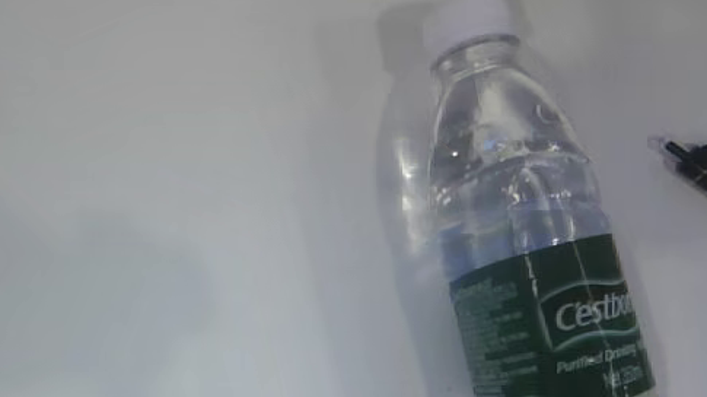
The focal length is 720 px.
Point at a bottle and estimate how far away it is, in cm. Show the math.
Location: (556, 356)
Endpoints: (444, 271), (608, 222)
Size in pixels = sqrt((608 - 444)^2 + (271 - 222)^2) = 171 px
True size: about 5.7 cm
Depth = focal length * true size / size in pixels = 720 * 5.7 / 171 = 24.0 cm
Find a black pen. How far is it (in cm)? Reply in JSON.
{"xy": [704, 165], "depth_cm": 28.3}
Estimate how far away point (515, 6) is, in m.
0.295
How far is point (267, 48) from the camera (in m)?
0.296
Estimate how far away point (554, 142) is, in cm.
24.1
